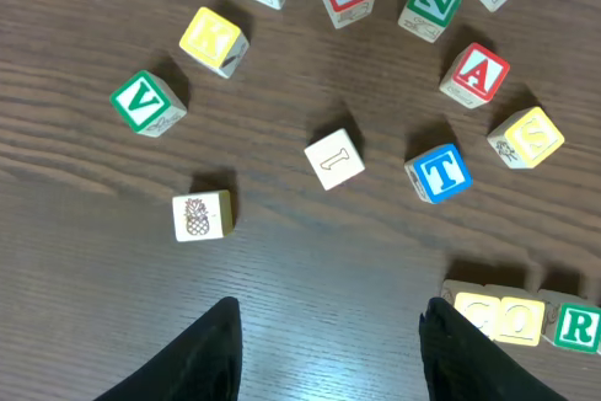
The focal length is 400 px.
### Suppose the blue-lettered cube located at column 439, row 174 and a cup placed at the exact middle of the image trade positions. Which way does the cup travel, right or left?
right

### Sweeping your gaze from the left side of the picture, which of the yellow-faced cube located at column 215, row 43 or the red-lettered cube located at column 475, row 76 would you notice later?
the red-lettered cube

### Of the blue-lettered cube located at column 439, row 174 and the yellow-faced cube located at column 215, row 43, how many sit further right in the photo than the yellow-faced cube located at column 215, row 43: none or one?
one

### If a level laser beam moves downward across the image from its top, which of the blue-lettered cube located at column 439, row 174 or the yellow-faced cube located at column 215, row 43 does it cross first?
the yellow-faced cube

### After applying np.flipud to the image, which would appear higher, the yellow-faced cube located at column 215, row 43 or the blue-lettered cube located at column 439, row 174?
the blue-lettered cube

